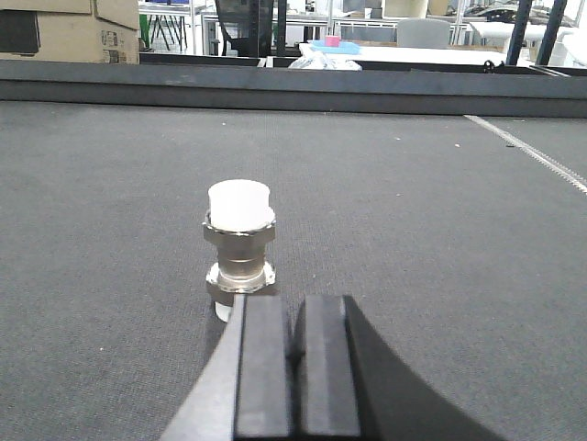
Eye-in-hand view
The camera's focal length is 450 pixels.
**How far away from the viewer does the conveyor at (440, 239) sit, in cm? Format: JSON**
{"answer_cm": 44.5}

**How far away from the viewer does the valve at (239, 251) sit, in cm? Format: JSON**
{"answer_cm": 30.8}

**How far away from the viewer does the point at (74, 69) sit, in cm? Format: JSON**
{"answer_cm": 86.3}

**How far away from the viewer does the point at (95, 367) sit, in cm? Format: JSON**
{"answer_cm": 27.7}

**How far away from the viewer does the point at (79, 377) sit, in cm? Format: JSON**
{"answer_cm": 26.9}

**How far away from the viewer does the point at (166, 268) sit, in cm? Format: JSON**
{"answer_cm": 37.8}

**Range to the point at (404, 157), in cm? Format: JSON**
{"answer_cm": 67.1}

